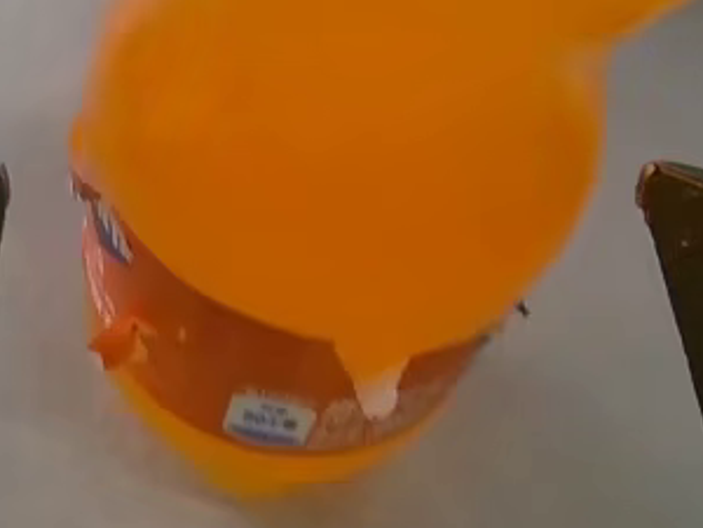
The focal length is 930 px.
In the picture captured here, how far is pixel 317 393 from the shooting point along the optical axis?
4.40 inches

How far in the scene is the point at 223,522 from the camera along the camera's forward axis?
0.456ft

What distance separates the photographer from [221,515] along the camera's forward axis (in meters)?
0.139

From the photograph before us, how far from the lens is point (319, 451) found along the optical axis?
125mm

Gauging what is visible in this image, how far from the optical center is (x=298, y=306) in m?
0.099

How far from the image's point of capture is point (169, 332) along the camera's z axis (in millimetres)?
110

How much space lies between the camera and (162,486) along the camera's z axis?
0.139 metres

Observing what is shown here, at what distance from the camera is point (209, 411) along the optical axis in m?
0.119

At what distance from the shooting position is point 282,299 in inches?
3.91
